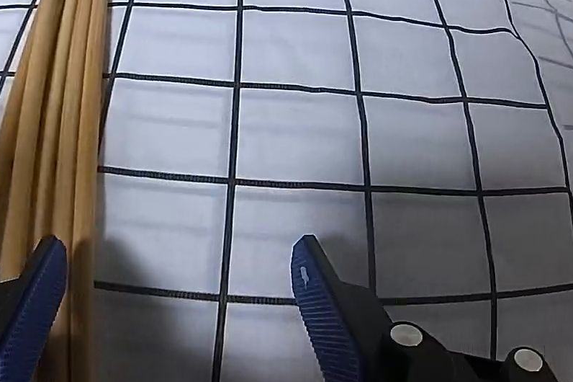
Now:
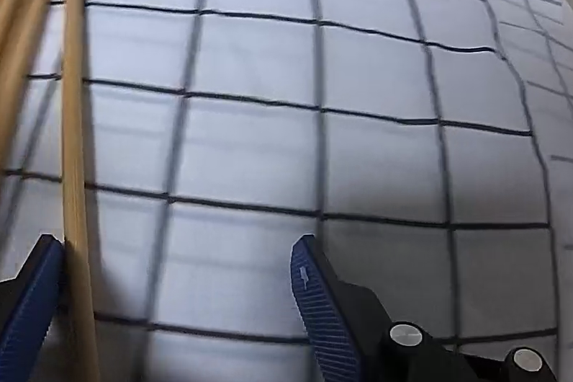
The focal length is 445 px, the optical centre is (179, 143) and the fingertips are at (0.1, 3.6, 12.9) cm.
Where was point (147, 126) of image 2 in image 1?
[202, 117]
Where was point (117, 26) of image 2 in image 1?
[163, 24]
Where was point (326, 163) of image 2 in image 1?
[367, 142]
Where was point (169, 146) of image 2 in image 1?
[225, 134]
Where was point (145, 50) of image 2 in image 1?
[192, 46]
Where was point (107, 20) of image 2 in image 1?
[153, 19]
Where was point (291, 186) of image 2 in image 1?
[338, 164]
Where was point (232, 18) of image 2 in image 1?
[270, 12]
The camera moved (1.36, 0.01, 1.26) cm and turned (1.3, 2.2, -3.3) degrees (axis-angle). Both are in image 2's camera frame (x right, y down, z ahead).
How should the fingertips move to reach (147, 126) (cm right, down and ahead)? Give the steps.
Match in image 1: (202, 117)
Lens distortion: small
Without the rotation = (202, 117) rotated by (-1.3, -2.2, 3.3) degrees = (186, 128)
Parallax in x = 186 - 147 = 39 px
Pixels from centre = 186 - 179 = 7 px
Depth = (focal length * move right - pixels from centre * move ahead) / parallax = (445 * 1.36 - 7 * 1.26) / 39 = (605.2 - 8.82) / 39 = 596.38 / 39 = 15.3 cm
Right of the camera = (x - centre x) * depth / focal length = (147 - 179) * 15.3 / 445 = -1.1 cm
Down from the camera = (y - centre y) * depth / focal length = (126 - 143) * 15.3 / 445 = -0.6 cm
From the fingertips = (right, down, depth) - fingertips = (-1.1, -0.6, 15.3) - (0.1, 3.6, 12.9) = (-1.2, -4.2, 2.4) cm
Between the fingers? no
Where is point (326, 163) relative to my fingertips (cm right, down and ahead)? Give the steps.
Match in image 1: (367, 142)
Lens distortion: too large to triangulate
Depth by eye ~ 13.8 cm
Right of the camera ~ 4.8 cm
Down from the camera ~ 0.7 cm
From the fingertips = (right, down, depth) - fingertips = (4.8, 0.7, 13.8) - (0.1, 3.6, 12.9) = (4.7, -2.9, 0.9) cm
Between the fingers? no
